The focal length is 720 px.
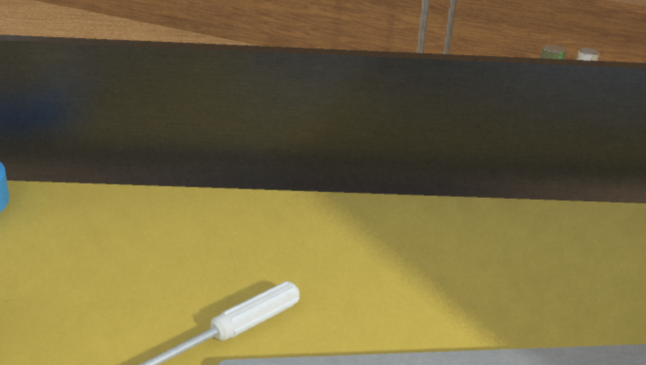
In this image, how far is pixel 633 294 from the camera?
0.591m

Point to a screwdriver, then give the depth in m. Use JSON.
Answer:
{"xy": [232, 321], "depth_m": 0.504}

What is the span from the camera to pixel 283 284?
544 mm

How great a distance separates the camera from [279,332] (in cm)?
52.3

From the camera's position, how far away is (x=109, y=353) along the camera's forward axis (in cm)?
49.3

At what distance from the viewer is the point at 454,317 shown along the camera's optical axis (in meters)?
0.549

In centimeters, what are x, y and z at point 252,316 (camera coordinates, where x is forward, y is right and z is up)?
(51.6, -5.0, -9.6)

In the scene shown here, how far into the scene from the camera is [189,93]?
2.398 feet

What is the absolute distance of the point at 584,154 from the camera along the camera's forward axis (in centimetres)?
77.1

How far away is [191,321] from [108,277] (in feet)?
0.298

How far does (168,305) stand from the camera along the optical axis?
54.5cm

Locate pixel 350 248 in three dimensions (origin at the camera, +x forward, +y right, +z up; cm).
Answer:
(63.2, 2.4, -5.8)
